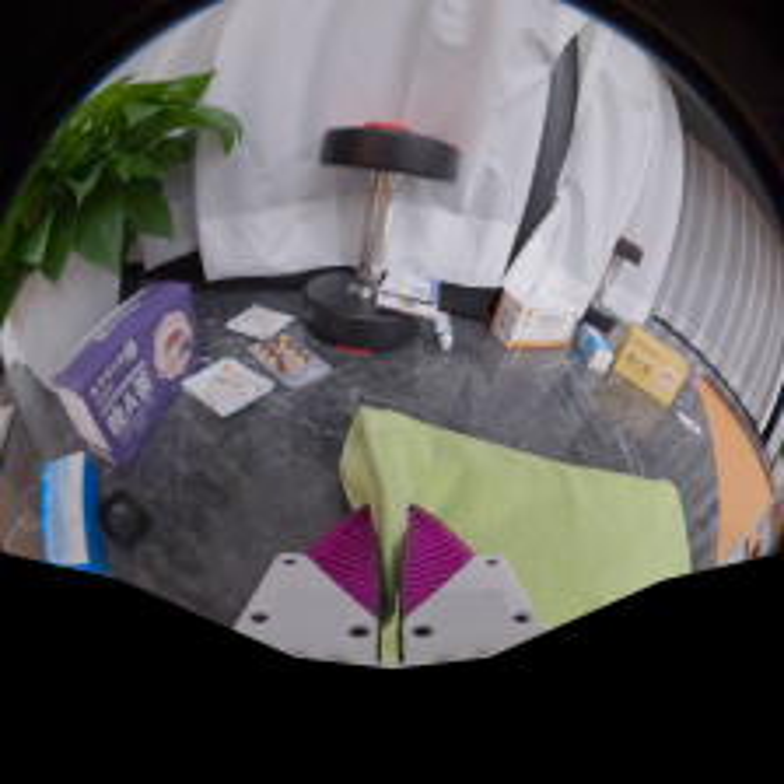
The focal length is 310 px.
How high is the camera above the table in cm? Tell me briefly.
It's 20.7 cm up.
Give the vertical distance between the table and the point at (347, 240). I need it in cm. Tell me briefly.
It's 9.8 cm up.
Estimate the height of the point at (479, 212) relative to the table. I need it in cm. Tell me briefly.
Its height is 18.3 cm.
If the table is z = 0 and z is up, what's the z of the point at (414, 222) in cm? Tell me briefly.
It's 14.4 cm up.
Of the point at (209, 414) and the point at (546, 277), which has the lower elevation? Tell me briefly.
It's the point at (209, 414).
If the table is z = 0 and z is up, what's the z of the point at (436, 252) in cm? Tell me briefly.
Its height is 10.5 cm.
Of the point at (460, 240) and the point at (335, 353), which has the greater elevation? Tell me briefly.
The point at (460, 240) is higher.
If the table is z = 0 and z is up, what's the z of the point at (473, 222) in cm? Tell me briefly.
It's 16.6 cm up.
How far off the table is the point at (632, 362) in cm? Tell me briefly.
Its height is 3.8 cm.
